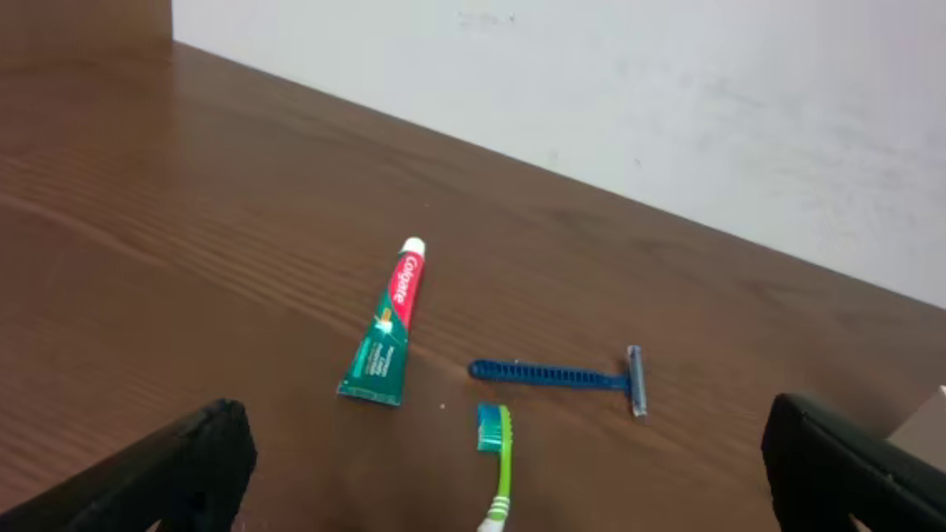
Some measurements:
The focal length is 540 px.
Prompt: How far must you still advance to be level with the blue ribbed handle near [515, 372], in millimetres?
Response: 193

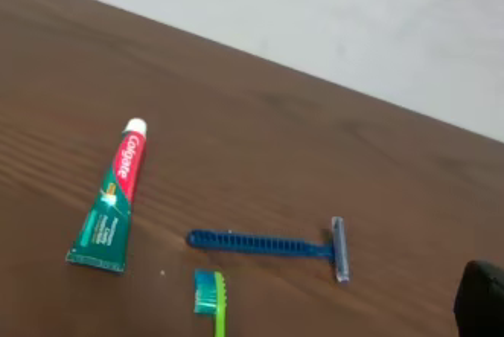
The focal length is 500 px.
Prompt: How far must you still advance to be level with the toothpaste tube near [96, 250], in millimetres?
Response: 159

